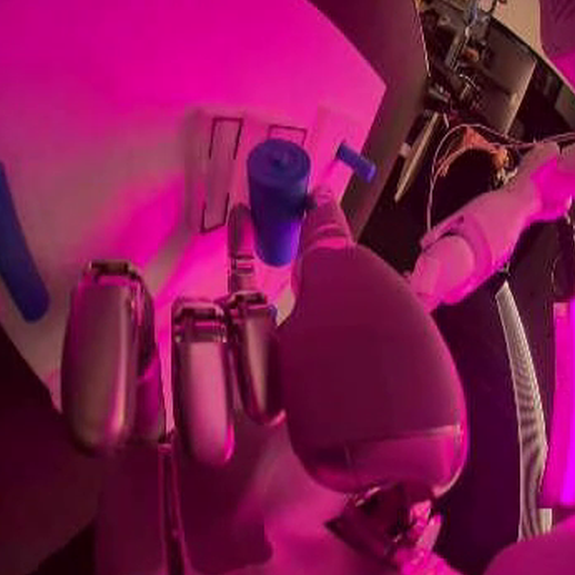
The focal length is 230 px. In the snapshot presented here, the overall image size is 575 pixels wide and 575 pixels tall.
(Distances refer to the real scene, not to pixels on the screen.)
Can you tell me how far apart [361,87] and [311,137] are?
0.095m

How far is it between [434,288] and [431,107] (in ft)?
1.668

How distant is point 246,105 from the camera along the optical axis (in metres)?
0.110

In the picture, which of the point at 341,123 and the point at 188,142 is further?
the point at 341,123

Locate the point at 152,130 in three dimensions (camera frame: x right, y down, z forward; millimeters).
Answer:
(-60, -55, 78)

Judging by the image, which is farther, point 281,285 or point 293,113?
point 281,285

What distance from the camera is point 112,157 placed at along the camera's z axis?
0.227 feet

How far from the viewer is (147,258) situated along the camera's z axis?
11.2 cm

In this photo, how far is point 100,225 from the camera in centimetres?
7.9

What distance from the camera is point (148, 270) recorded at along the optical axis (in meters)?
0.117

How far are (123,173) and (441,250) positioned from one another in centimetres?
39.8

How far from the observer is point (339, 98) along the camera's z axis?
0.589ft

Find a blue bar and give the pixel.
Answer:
(4, 241)

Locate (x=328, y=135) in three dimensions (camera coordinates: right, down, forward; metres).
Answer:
(0.040, -0.119, 0.197)

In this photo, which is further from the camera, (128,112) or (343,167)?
(343,167)

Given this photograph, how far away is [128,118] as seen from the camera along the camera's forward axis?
67 millimetres

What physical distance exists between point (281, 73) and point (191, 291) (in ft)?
0.452

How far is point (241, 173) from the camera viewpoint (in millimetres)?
123
